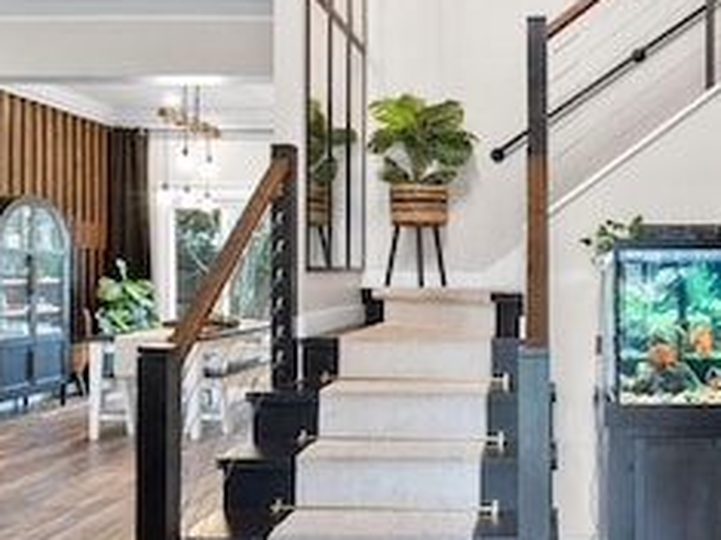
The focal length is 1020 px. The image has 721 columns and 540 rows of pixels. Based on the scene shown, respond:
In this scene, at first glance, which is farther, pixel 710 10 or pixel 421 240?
pixel 421 240

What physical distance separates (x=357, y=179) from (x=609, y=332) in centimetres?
200

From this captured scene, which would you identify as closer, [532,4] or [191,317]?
[191,317]

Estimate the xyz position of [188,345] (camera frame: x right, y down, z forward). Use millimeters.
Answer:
(-500, 227, 3290)

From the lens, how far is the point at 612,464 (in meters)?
3.90

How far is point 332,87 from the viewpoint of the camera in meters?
4.99

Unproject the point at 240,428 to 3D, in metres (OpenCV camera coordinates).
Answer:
(-0.45, 0.63, 4.29)

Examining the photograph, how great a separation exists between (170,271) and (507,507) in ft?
30.7

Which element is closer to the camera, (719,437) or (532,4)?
(719,437)

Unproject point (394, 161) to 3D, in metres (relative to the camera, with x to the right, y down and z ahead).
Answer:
(0.21, -0.62, 5.82)

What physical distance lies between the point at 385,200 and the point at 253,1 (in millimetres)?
1870

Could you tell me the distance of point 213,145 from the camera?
40.9 feet

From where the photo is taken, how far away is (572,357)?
180 inches

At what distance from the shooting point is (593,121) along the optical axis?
5.68 m

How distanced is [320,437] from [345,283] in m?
1.41

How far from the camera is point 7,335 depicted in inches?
383

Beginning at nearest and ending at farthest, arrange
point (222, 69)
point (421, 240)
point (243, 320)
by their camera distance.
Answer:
point (243, 320), point (421, 240), point (222, 69)

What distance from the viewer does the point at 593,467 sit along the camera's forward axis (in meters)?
4.65

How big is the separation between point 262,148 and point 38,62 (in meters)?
5.83

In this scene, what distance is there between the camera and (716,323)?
3.78 meters

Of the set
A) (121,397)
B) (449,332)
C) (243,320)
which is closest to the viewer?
(243,320)

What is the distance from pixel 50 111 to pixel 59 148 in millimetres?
401

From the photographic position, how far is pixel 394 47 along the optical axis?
598cm
